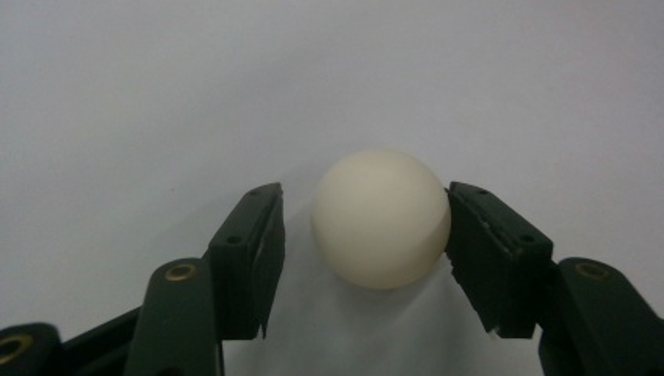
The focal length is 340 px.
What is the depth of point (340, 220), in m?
0.078
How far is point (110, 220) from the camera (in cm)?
11.6
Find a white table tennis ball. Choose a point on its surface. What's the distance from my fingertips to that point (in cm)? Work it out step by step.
Where the fingertips would meet: pixel (361, 210), depth ≈ 11.4 cm
White table tennis ball: pixel (381, 215), depth ≈ 7.6 cm
Ahead = object depth - fingertip depth = 7.6 - 11.4 = -3.8 cm
Right of the fingertips ≈ 0.1 cm
Down from the fingertips ≈ -0.1 cm
Total distance = √(ahead² + right² + down²) = √((-3.8)² + 0.1² + (-0.1)²) = 3.8 cm
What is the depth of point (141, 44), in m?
0.149
